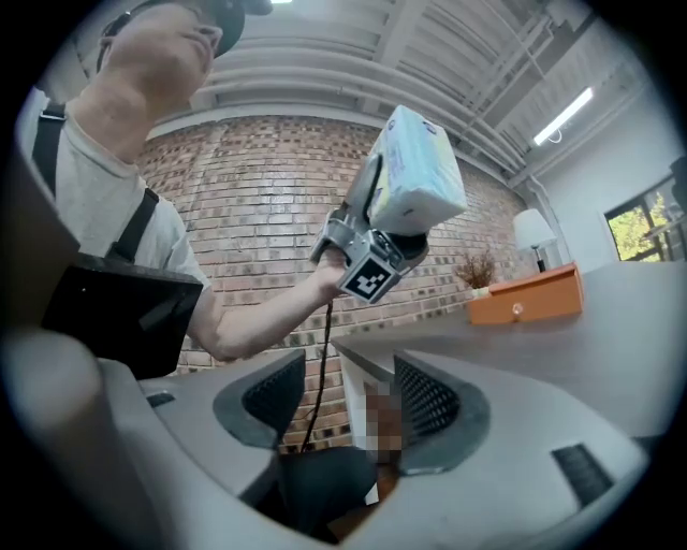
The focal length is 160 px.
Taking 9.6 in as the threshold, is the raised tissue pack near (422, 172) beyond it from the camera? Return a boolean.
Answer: false
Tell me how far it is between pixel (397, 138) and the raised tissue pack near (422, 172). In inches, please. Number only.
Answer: 2.5
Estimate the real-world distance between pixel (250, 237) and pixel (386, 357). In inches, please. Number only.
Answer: 25.9
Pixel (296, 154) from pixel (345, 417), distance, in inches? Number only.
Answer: 50.9
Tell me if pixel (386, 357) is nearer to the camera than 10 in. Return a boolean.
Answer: true
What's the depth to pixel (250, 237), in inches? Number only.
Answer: 23.9
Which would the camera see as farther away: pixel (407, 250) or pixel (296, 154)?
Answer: pixel (296, 154)
